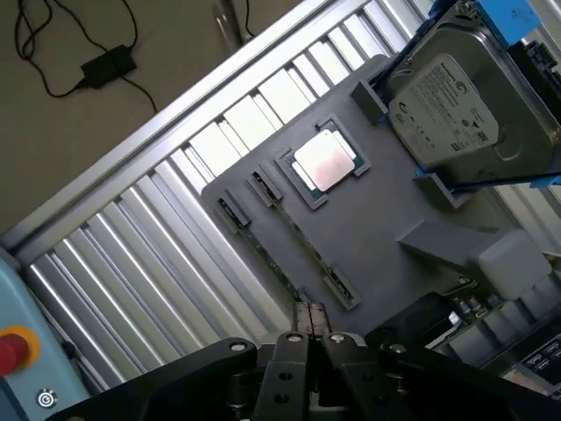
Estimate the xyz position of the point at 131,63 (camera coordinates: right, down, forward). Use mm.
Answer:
(-488, -495, 1122)

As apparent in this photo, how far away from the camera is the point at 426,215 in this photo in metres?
0.31

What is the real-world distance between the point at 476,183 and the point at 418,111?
0.216 ft

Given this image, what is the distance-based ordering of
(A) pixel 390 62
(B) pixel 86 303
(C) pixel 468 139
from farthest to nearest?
(B) pixel 86 303, (A) pixel 390 62, (C) pixel 468 139

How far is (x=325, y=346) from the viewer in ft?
0.35

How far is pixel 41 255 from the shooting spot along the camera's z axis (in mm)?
318

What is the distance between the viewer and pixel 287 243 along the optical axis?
309 millimetres

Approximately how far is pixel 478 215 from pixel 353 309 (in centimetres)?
14.1

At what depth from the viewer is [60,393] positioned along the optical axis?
28.1cm

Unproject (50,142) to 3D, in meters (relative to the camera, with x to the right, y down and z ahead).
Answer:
(-0.774, -0.243, 1.153)

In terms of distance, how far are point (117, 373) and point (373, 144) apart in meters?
0.32

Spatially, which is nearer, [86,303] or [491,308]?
[491,308]

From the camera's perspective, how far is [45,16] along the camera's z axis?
1.14 meters

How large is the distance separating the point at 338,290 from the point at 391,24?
0.794ft

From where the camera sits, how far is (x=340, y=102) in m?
0.30

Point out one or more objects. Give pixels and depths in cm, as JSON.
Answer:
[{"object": "grey tray", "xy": [386, 220], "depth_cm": 30.7}, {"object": "ram", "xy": [285, 258], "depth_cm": 31.0}, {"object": "hard drive", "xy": [447, 105], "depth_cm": 21.2}]

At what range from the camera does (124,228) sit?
0.32 m

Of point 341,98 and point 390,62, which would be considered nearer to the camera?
point 390,62
